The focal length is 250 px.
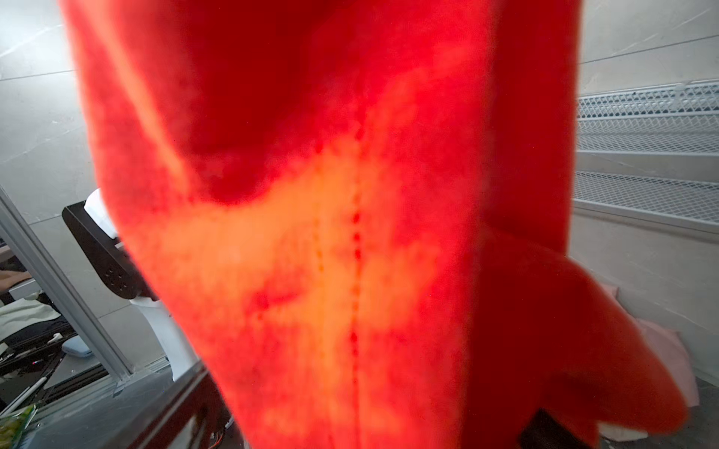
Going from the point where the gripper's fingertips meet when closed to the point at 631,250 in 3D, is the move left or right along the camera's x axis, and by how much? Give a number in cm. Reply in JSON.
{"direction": "right", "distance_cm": 53.5}

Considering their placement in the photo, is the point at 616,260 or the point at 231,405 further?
the point at 616,260

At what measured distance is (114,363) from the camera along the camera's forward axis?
2.199 ft

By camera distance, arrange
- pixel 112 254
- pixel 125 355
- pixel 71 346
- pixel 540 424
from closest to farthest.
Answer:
pixel 540 424
pixel 112 254
pixel 125 355
pixel 71 346

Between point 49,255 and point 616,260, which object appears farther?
point 49,255

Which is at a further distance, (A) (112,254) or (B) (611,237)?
(B) (611,237)

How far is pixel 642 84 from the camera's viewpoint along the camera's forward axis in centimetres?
39.1

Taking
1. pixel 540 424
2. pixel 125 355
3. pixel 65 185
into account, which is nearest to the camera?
pixel 540 424

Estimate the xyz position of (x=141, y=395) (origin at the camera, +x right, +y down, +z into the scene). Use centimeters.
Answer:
(-49.6, 39.5, 61.5)

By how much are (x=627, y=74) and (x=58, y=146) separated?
1.063 meters

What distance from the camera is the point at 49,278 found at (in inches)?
22.37

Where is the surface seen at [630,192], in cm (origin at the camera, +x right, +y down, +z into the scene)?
(45.9, -4.7, 40.2)

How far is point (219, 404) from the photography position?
0.091 metres

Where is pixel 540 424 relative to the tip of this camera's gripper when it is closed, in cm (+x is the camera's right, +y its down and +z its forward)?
(5.0, -0.4, -3.2)

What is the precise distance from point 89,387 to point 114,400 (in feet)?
0.433

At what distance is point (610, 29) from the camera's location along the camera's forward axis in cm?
40.0

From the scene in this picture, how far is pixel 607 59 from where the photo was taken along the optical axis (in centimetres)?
41.2

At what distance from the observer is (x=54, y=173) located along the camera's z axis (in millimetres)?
536

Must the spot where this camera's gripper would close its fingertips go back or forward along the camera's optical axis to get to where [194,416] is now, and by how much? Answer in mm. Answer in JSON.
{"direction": "back", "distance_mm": 17}

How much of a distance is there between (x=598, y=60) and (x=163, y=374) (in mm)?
1121

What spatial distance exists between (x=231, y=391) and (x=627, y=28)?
64.6 cm

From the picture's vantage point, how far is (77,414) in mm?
608

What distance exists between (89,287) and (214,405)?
779 mm

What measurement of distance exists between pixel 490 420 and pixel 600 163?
0.608 metres

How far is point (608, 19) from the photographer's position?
0.398 metres

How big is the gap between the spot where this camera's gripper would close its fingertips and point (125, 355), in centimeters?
87.7

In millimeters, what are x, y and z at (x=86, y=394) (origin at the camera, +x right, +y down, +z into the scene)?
(-672, 418, 654)
